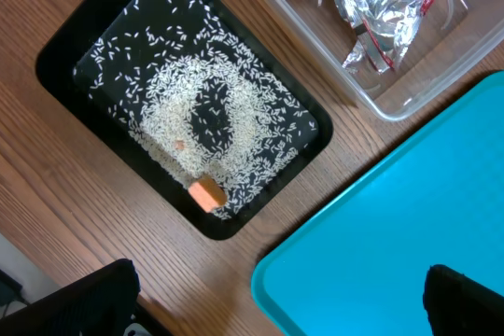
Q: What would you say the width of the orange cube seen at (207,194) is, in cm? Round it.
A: 4
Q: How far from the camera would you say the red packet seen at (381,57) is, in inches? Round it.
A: 13
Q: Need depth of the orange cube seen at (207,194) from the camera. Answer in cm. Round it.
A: 32
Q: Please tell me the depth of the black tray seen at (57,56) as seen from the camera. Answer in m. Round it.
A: 0.31
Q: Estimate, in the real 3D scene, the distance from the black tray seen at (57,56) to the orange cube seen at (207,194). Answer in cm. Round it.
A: 21
